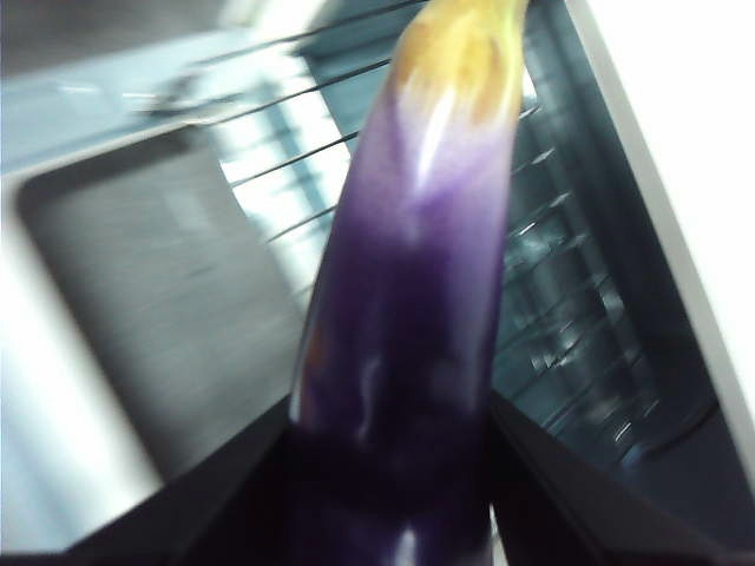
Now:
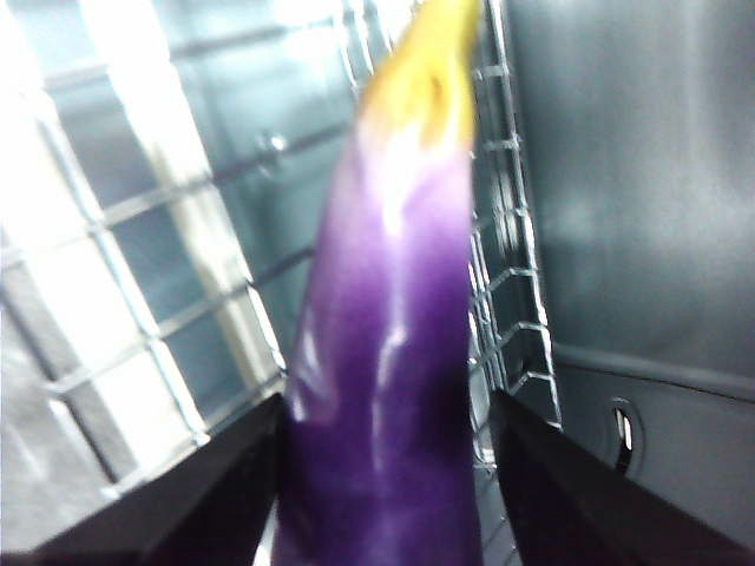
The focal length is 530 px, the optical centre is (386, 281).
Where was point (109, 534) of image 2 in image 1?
on the gripper
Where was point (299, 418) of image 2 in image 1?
moved
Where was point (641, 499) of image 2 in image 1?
on the gripper
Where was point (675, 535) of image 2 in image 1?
on the gripper
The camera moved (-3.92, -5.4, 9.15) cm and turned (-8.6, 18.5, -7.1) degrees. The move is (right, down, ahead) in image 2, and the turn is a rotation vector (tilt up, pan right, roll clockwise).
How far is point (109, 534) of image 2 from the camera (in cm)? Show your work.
Match in image 1: it moves with the camera, so can't triangulate
Depth by eye ~ 7.0 cm
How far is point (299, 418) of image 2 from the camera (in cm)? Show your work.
Match in image 1: it moved, so can't triangulate
Depth by eye ~ 10.5 cm
